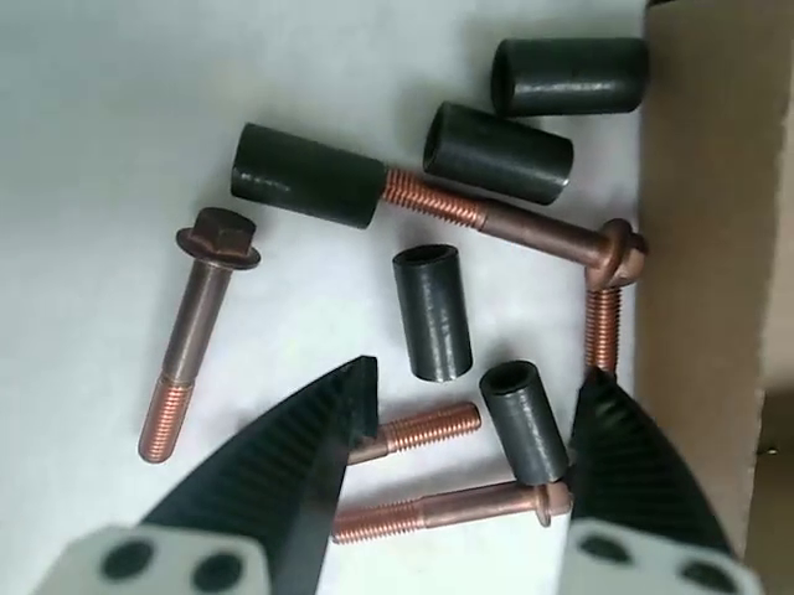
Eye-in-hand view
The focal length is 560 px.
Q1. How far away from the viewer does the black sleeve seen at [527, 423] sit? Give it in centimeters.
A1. 16.1 cm.

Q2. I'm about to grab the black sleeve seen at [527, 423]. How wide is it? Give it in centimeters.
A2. 1.7 cm.

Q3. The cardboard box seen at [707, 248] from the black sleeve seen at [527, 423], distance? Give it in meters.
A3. 0.066 m.

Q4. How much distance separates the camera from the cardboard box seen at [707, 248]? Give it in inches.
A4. 5.5 in.

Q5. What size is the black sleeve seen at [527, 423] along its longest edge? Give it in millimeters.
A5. 38 mm.

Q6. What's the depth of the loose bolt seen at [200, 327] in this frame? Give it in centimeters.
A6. 14.3 cm.

